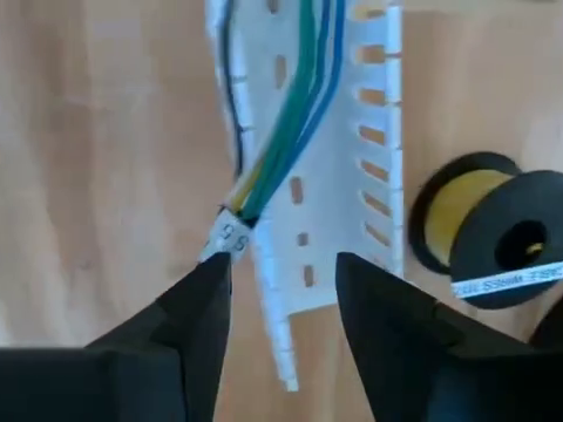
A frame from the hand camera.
How much distance separates the camera from pixel x=558, y=293?
Options: 13.4 cm | 24.4 cm | 44.6 cm

24.4 cm

From this vantage point, how far off is pixel x=472, y=263?
Options: 17.3 cm | 24.5 cm

17.3 cm

Tell me which of pixel x=320, y=111 and pixel x=212, y=317 is more distant from the lens.
Options: pixel x=320, y=111 | pixel x=212, y=317

pixel x=320, y=111

Depth estimate for pixel x=41, y=32, please.
Options: 7.9 cm | 12.2 cm

12.2 cm

Compare pixel x=175, y=206 with pixel x=392, y=380: which one is closer to the camera?
Options: pixel x=175, y=206 | pixel x=392, y=380

pixel x=392, y=380

Distance from pixel x=472, y=263 to pixel x=392, y=380?
Options: 11.7 cm | 20.7 cm

11.7 cm

